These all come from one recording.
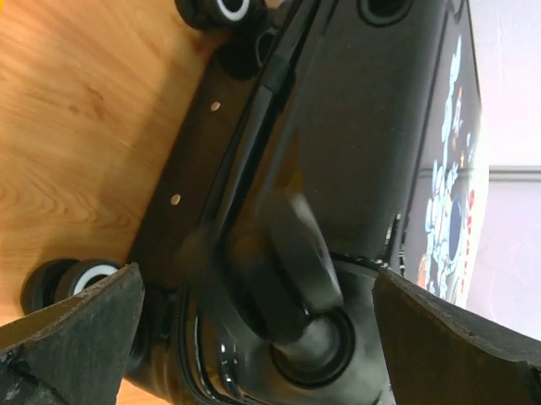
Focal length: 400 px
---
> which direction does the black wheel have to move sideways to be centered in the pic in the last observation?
right
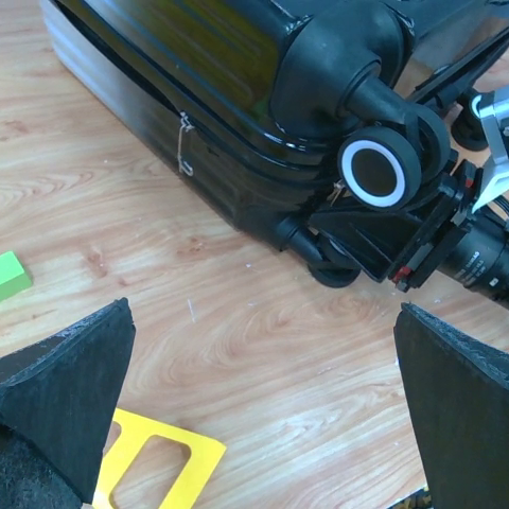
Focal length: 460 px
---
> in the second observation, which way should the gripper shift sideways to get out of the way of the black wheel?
left
